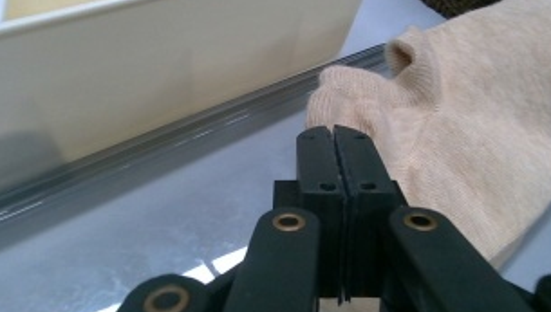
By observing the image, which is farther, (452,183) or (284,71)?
(284,71)

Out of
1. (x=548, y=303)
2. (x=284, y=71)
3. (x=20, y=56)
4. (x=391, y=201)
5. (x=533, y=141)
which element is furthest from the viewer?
(x=284, y=71)

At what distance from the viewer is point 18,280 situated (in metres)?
0.143

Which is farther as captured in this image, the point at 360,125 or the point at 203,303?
the point at 360,125

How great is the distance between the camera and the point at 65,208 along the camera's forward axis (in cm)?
16.0

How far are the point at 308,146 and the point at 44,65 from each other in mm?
89

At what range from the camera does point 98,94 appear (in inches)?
5.74

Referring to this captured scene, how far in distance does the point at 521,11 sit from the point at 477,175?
91 millimetres

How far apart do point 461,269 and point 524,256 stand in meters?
0.144

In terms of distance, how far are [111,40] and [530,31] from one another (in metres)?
0.163

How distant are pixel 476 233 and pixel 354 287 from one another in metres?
0.052

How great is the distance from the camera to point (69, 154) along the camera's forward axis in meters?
0.162

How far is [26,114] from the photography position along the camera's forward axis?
5.29 inches

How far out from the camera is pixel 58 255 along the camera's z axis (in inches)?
5.90

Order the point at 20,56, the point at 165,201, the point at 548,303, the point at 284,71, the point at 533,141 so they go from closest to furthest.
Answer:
the point at 548,303
the point at 20,56
the point at 533,141
the point at 165,201
the point at 284,71

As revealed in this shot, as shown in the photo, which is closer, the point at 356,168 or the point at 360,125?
the point at 356,168

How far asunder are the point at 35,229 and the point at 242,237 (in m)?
0.079

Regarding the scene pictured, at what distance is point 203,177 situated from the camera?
0.176m

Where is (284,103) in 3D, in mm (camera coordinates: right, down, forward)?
(5, -28, 207)

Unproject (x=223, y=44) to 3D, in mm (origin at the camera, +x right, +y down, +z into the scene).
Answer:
(-22, -47, 164)

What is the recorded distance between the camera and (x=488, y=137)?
0.430ft

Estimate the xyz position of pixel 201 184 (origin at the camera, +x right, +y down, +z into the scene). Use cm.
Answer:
(-3.2, 1.2, 17.4)

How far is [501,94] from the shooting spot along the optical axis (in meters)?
0.146
